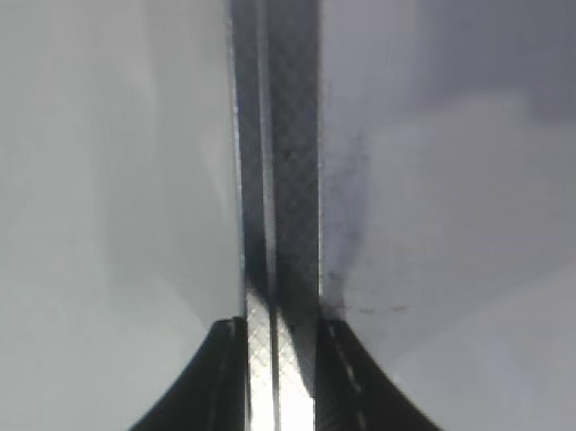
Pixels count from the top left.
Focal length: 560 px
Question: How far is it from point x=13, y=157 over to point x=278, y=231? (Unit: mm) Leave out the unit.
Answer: 55

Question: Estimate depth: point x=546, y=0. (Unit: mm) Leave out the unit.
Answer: 102

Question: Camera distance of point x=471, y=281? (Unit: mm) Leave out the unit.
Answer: 120

